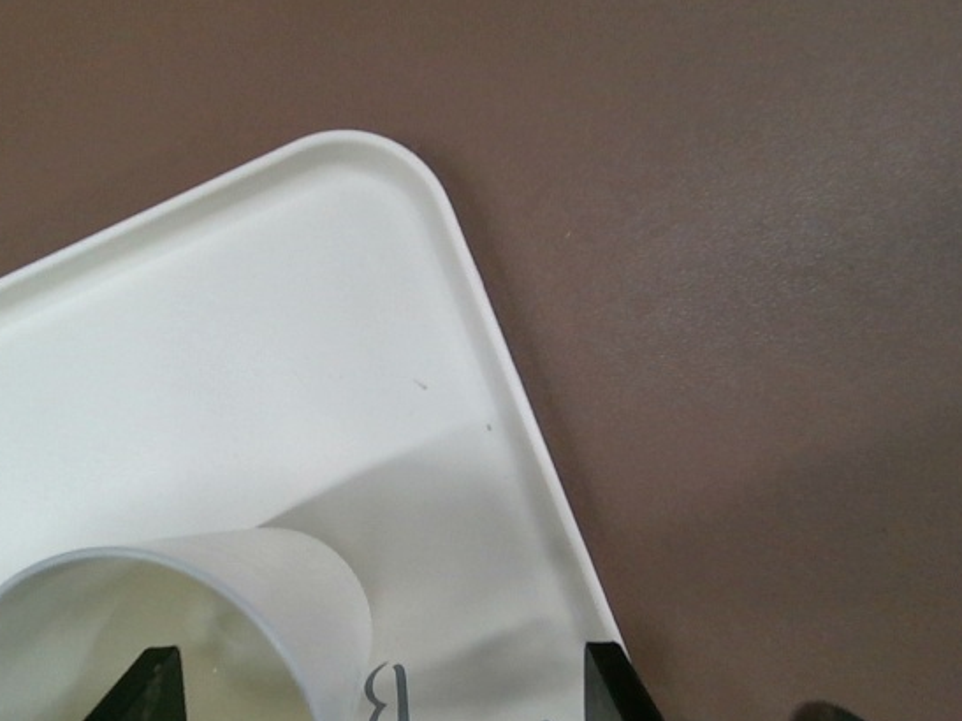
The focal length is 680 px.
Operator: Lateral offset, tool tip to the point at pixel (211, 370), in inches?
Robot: Estimate: 2.1 inches left.
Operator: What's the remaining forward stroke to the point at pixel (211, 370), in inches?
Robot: That'd be 1.8 inches.
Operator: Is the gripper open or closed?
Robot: The gripper is open.
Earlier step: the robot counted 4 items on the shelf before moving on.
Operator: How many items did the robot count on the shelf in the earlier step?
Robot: 4 items
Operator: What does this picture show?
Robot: A white cup lies on its side on a white tray with rounded corners, which rests on a brown surface, with dark gripper fingers at the bottom edge.
